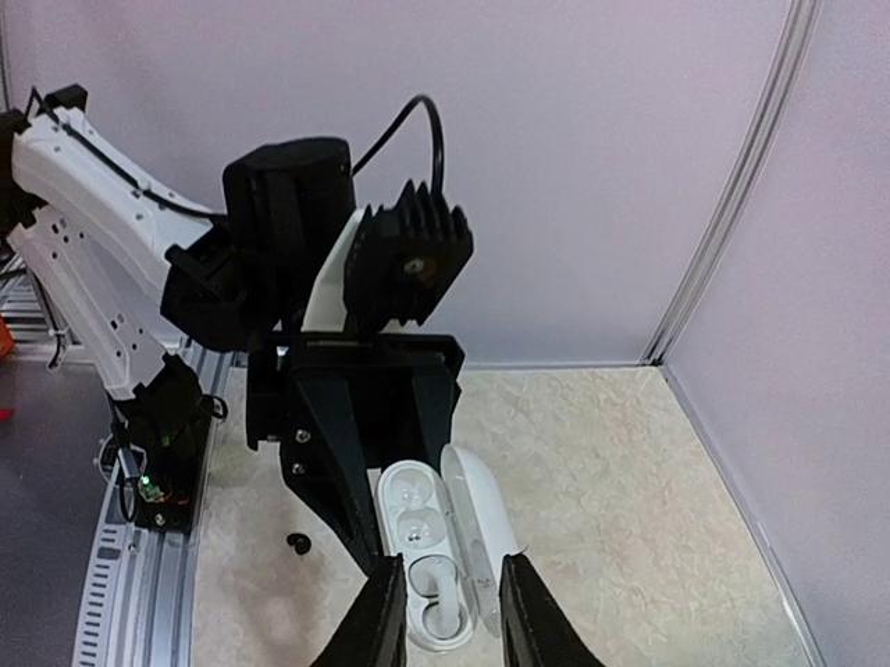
Input: Quick one: the lid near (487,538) relative to the gripper fingertips, in mm, axes x right, y down, z forward?
Output: (11, 9, 39)
